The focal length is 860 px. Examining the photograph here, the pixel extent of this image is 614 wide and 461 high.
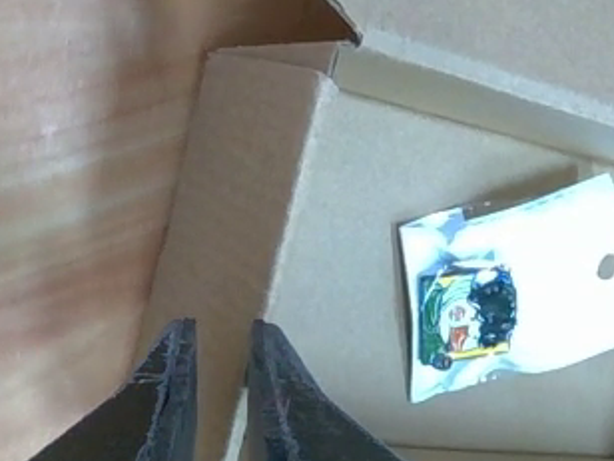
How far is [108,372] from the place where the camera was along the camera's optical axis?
19.2 centimetres

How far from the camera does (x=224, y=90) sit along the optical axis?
0.175 meters

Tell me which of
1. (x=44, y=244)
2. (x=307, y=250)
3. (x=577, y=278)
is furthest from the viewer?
(x=577, y=278)

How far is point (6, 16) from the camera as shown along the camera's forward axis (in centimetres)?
16.5

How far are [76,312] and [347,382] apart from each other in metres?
0.075

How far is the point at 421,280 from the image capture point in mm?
220

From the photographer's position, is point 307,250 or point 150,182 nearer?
point 150,182

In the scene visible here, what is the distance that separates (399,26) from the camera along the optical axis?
0.485 feet

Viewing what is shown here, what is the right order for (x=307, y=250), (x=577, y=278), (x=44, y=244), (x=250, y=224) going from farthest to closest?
(x=577, y=278)
(x=307, y=250)
(x=44, y=244)
(x=250, y=224)

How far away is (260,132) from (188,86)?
0.035m

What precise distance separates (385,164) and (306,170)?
68 mm

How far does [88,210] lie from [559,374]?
15.2 cm

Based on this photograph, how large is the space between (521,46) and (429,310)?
0.264ft

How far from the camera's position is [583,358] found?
0.257m

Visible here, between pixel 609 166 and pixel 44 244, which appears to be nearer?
pixel 44 244

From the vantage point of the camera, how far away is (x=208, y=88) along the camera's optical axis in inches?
7.23

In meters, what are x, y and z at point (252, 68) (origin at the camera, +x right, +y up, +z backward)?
(-0.011, 0.031, -0.167)

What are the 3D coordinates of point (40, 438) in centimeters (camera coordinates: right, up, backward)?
(-6.0, -4.6, -18.8)

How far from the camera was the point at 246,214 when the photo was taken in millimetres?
159

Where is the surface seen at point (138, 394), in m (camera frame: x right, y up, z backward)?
(-0.022, -0.021, -0.108)

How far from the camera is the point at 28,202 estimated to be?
17.5cm

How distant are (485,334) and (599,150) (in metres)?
0.055
